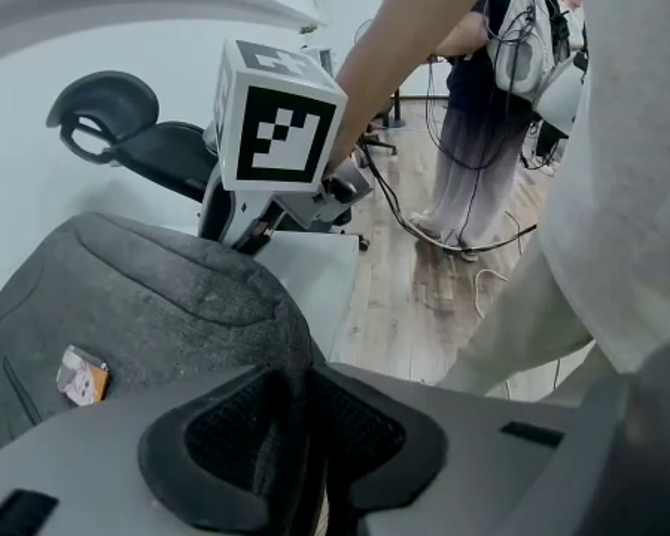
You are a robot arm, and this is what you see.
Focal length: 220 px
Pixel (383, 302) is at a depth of 1.215 m.
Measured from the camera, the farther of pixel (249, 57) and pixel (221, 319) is pixel (221, 319).
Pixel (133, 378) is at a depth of 0.116 m.
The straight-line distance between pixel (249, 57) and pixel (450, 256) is 1.515 m.
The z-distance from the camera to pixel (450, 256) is 1.389 m.
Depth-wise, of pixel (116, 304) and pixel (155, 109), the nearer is pixel (116, 304).
